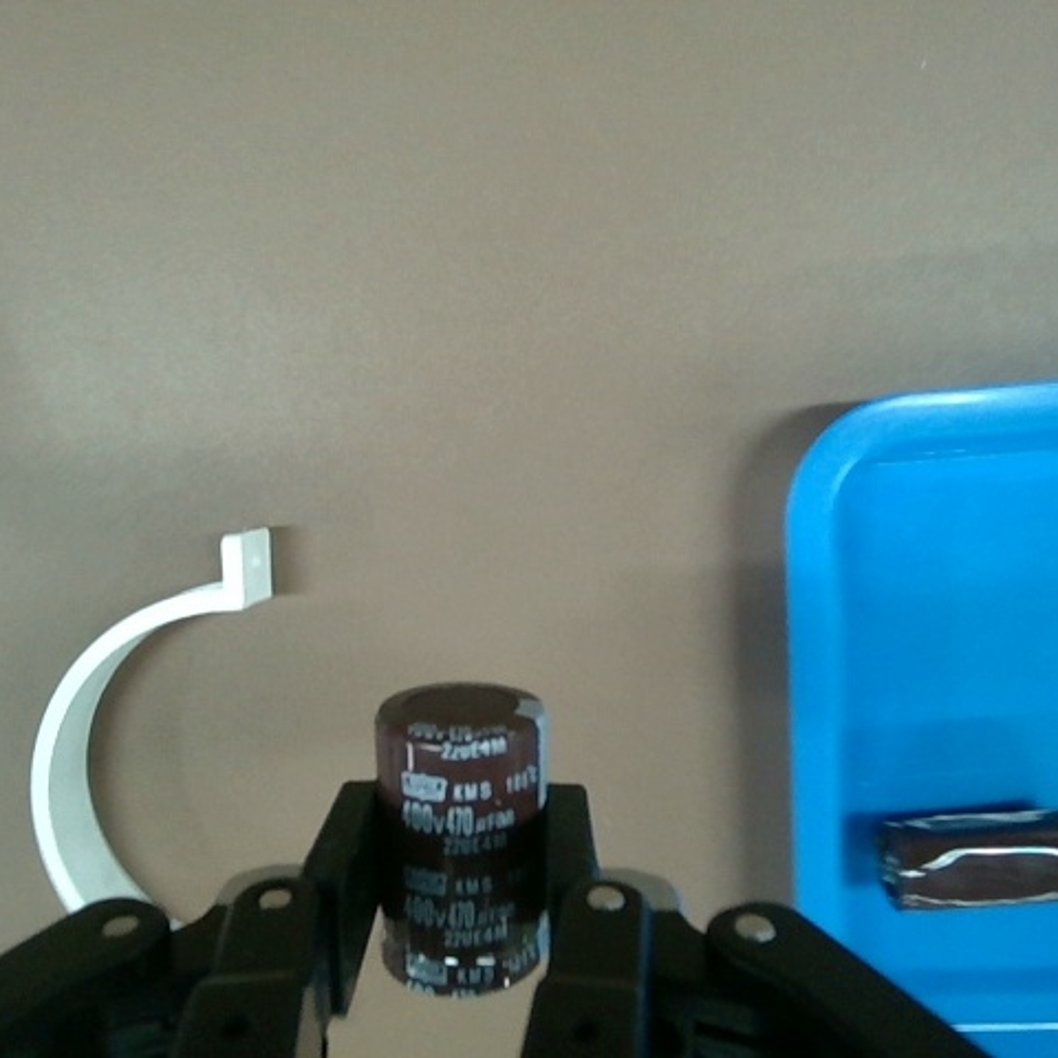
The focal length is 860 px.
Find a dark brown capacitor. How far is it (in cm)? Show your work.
Position in the image: (461, 799)
Opposite edges: (458, 683), (469, 994)
Size in the image = sqrt((469 - 458)**2 + (994 - 683)**2) = 311 px
True size ~ 5.0 cm
Distance = focal length * true size / size in the image = 860 * 5.0 / 311 = 13.8 cm
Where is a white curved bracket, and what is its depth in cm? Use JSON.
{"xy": [62, 761], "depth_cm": 30.8}
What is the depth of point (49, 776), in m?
0.302
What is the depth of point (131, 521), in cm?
30.8
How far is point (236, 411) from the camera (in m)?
0.299
